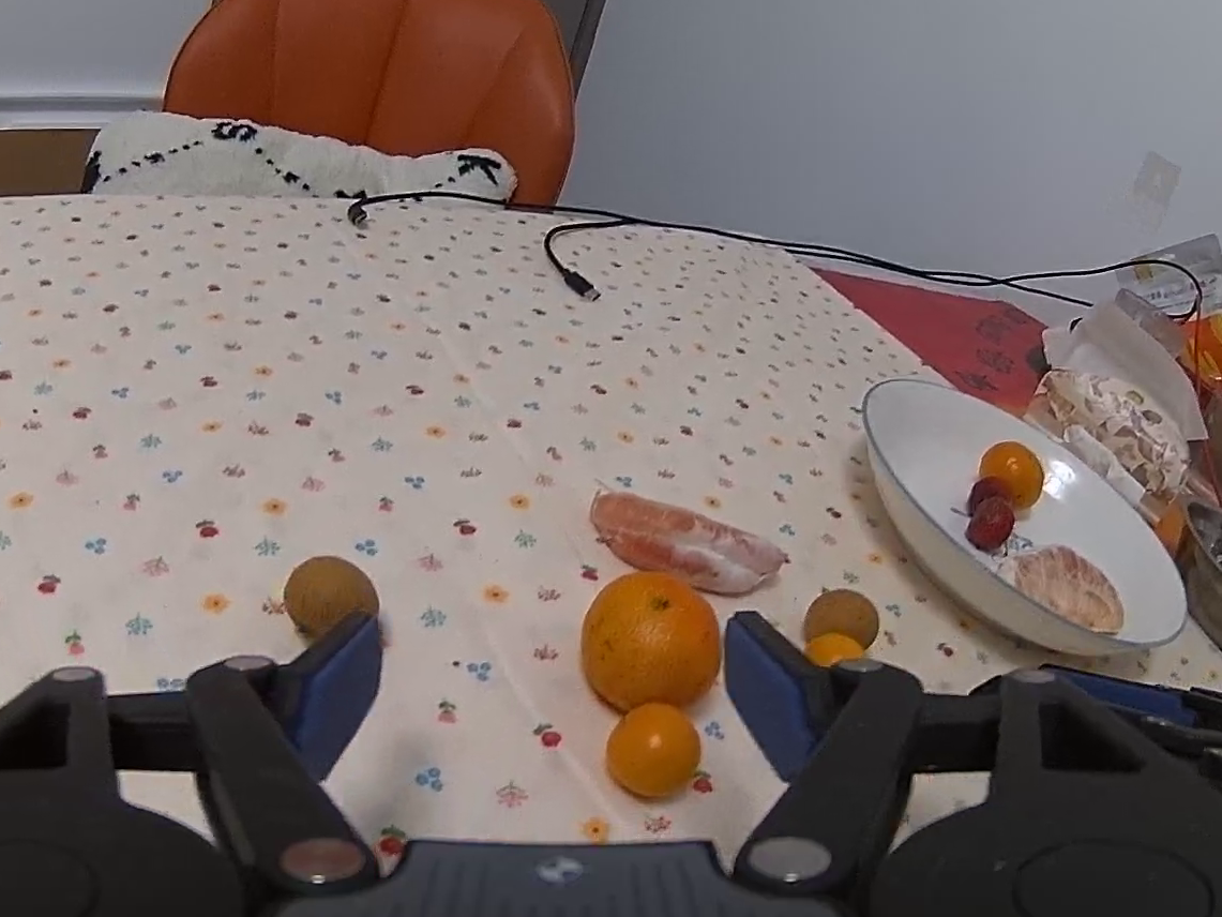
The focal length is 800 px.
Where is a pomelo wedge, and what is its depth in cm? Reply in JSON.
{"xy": [688, 543], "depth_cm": 27.7}
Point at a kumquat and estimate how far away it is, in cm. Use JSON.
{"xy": [652, 749], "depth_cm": 19.7}
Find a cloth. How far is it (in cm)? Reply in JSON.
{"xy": [135, 388], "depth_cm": 28.4}
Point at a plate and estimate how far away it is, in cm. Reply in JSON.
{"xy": [918, 463], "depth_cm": 39.6}
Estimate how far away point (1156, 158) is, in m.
0.74
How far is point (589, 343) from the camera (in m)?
0.43
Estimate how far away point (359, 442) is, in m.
0.30
